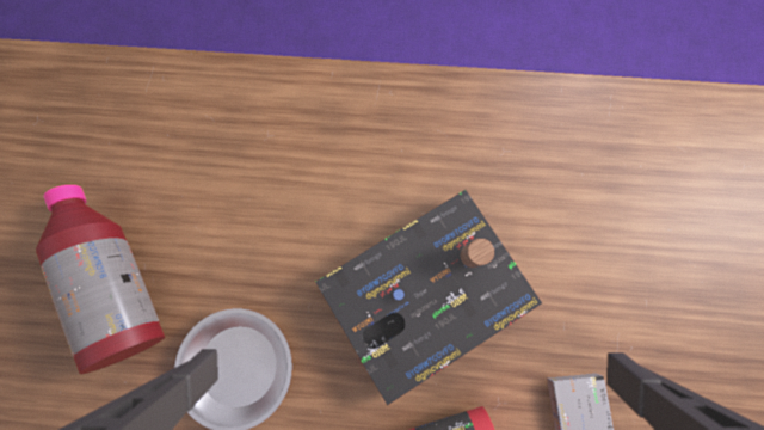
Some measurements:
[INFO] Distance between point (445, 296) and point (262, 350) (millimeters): 180 millimeters
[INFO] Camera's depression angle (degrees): 79 degrees
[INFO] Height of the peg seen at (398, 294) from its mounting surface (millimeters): 10 millimeters
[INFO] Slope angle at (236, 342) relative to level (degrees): 0 degrees
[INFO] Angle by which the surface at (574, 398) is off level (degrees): 0 degrees
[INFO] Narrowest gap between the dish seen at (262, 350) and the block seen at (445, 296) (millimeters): 52 millimeters
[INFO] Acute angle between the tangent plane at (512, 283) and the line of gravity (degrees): 90 degrees
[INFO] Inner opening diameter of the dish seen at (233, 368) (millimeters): 99 millimeters
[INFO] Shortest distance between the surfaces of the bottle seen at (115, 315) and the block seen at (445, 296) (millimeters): 144 millimeters
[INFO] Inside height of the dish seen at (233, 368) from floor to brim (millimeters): 13 millimeters
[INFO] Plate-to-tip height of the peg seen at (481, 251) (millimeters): 36 millimeters
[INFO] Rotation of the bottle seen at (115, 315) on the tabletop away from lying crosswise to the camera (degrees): 63 degrees
